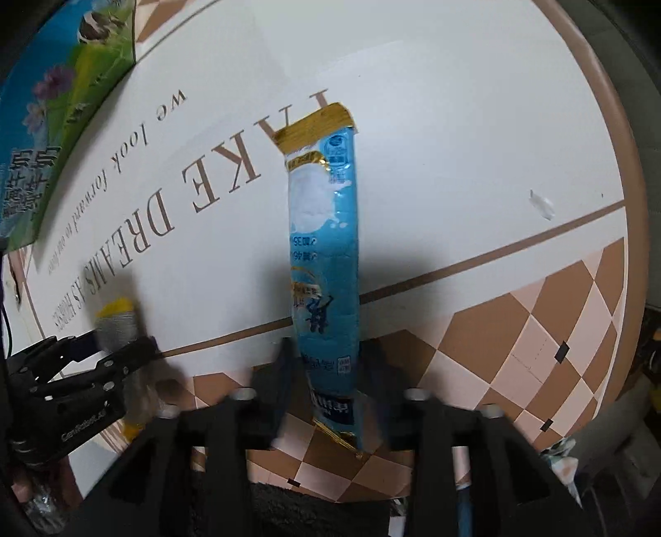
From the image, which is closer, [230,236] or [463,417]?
[463,417]

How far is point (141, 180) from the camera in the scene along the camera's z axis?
10.0cm

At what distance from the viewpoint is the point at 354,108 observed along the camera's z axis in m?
0.077

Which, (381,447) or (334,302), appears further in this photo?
(381,447)

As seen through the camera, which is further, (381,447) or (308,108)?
(381,447)

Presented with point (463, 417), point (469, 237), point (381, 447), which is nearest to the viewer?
point (463, 417)

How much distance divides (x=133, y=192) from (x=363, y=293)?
130mm

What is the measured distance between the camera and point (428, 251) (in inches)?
3.47

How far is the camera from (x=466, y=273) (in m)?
0.087

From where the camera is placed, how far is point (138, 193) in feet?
0.337

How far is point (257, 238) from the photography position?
0.323 ft

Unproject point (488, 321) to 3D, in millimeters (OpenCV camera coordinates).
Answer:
(67, 18, 91)

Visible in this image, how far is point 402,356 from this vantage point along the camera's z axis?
10.2 cm

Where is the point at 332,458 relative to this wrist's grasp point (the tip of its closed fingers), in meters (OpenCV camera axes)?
(0.002, 0.077, 0.003)

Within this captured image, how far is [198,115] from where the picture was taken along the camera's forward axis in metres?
0.086

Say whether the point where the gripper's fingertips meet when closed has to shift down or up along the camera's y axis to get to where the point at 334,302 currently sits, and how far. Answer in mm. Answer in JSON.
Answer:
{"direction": "up", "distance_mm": 29}

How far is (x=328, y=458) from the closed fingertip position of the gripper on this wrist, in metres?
0.077

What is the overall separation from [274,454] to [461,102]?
0.714 ft

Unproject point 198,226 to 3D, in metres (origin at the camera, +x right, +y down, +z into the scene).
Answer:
(-0.058, -0.023, 0.102)

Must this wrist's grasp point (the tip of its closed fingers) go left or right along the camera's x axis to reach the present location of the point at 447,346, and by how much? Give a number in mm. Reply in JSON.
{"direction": "right", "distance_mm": 49}

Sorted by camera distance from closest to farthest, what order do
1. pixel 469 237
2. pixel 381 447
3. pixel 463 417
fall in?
pixel 463 417, pixel 469 237, pixel 381 447

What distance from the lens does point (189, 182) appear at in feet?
0.316

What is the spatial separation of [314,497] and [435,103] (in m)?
0.265

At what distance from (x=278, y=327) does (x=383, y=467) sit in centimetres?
11.6

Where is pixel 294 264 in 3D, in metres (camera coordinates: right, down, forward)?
(-0.011, -0.005, 0.088)

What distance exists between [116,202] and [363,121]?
0.461ft

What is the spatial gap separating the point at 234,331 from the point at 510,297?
0.125 meters
